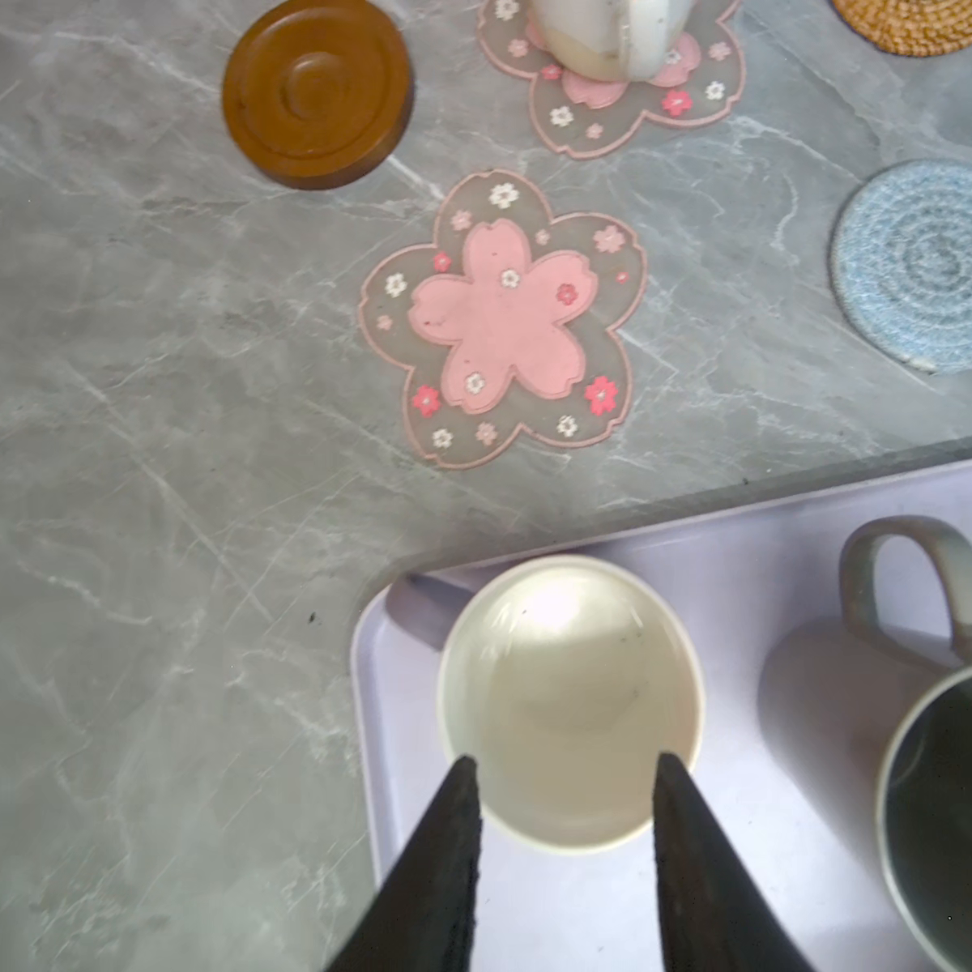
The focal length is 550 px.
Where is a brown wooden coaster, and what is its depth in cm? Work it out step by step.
Position in the image: (318, 75)
Edge pixels: (223, 94), (411, 94)
Size in pixels = 411 - 223 = 188 px
Real size ≈ 11.0 cm
Depth = focal length * real size / size in pixels = 550 * 11.0 / 188 = 32.2 cm
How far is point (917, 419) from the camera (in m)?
0.268
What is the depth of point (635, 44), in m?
0.229
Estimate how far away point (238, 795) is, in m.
0.267
